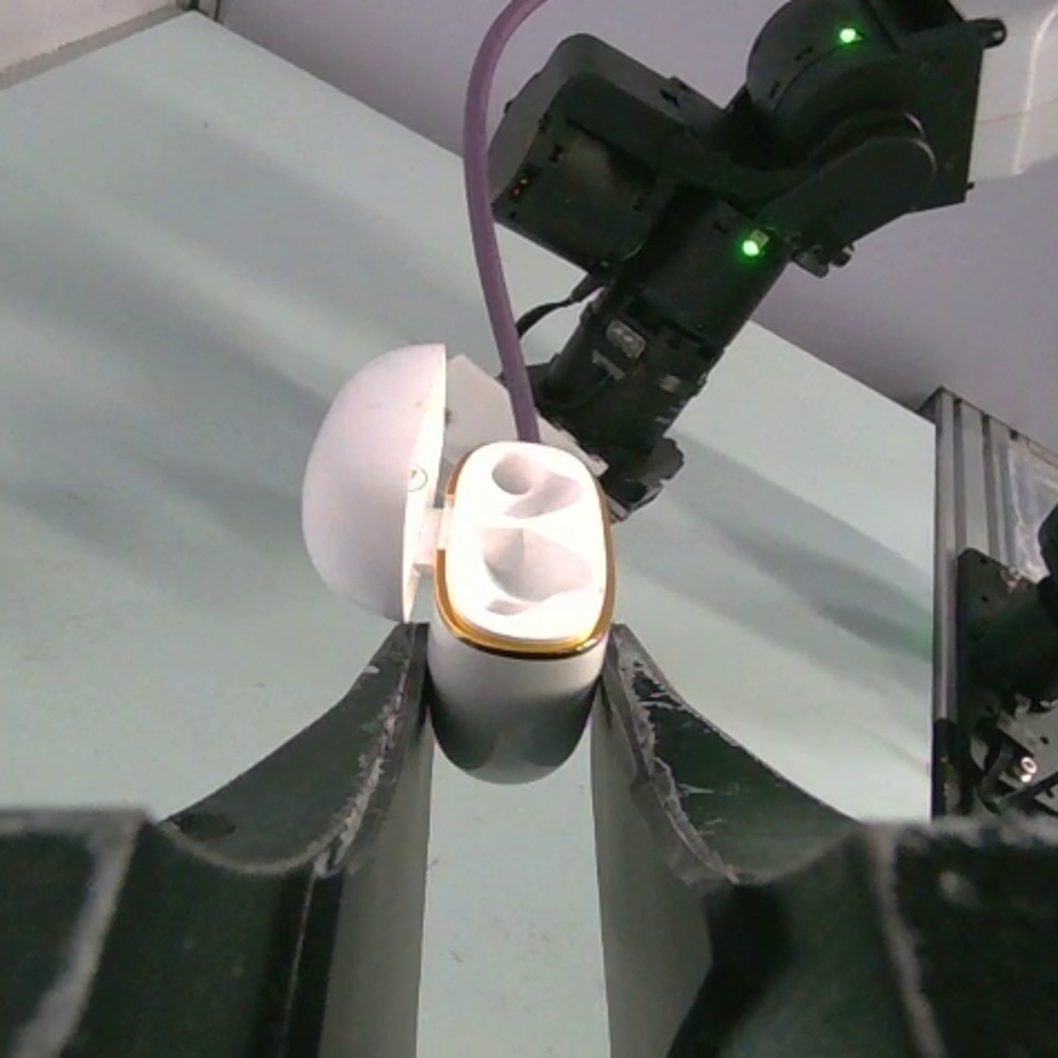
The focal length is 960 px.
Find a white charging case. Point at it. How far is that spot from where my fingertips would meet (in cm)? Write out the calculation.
Where the fingertips would meet: at (522, 647), depth: about 14.9 cm
White charging case: at (508, 544), depth: about 11.9 cm
Ahead = object depth - fingertip depth = 11.9 - 14.9 = -3.0 cm
Right of the fingertips: about -0.1 cm
Down from the fingertips: about -1.7 cm
Total distance = sqrt(ahead^2 + right^2 + down^2) = sqrt((-3.0)^2 + (-0.1)^2 + (-1.7)^2) = 3.4 cm
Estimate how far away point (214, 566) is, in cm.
45.0
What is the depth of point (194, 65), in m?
0.723
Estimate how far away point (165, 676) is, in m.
0.406
